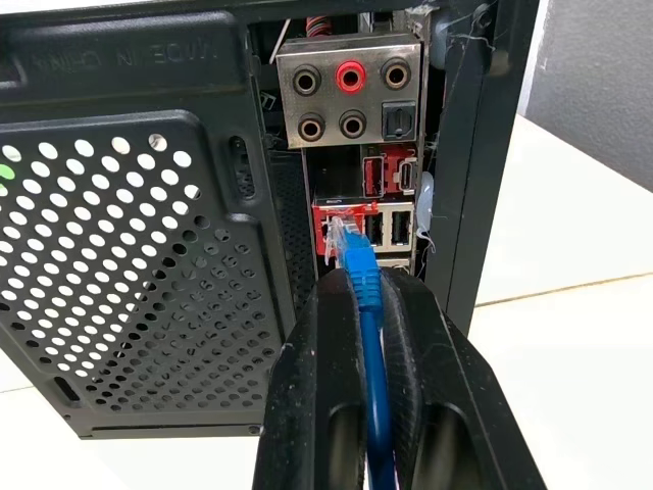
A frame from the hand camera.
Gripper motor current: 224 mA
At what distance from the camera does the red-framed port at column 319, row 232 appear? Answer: ~5.2 inches
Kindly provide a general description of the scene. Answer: A black gripper holds a blue cable by its connector at the rear panel of a black computer case. The panel contains round audio jacks and several other ports, beside a section perforated with round holes. The case rests on a white tiled surface, with a grey wall visible in the upper right corner.
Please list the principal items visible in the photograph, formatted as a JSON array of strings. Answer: ["black computer case", "perforated panel", "audio jacks", "USB ports", "blue cable", "black gripper fingers", "white tiled surface", "grey wall"]
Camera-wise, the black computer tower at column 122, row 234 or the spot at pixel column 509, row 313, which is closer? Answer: the black computer tower at column 122, row 234
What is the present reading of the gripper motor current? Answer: The gripper motor current is 224 mA.
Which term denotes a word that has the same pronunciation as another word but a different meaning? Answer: Such a word is called a homophone.
